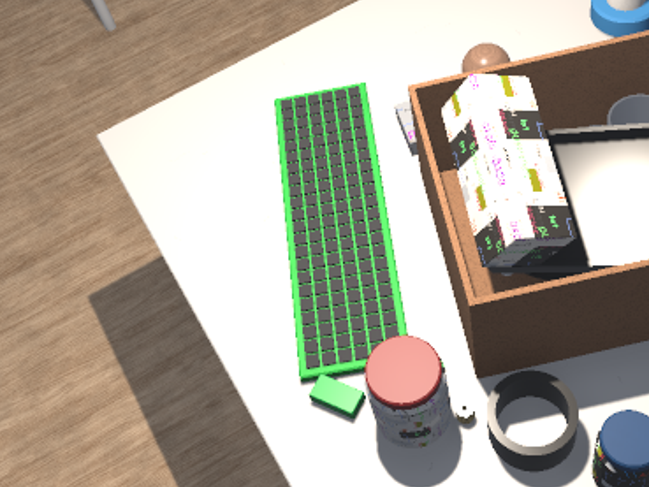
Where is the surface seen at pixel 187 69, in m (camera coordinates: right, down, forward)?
(-0.335, -0.426, 2.327)

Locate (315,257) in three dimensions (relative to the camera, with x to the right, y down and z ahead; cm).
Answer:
(-1.1, 1.7, 116.8)

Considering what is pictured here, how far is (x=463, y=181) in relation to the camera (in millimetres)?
1036

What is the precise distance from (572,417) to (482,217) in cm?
22.7

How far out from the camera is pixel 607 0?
4.232 feet

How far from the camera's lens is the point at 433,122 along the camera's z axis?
1.140 meters

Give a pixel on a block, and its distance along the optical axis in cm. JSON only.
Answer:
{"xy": [336, 396], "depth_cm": 106.2}

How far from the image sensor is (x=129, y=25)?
2.451 metres

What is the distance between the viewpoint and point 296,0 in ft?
7.859

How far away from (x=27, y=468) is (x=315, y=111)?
0.966 m

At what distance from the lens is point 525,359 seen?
1040 millimetres

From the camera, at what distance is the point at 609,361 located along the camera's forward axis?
1045 millimetres

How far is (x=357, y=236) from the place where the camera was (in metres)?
1.174

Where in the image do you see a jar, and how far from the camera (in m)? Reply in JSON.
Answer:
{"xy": [408, 391], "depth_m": 0.944}
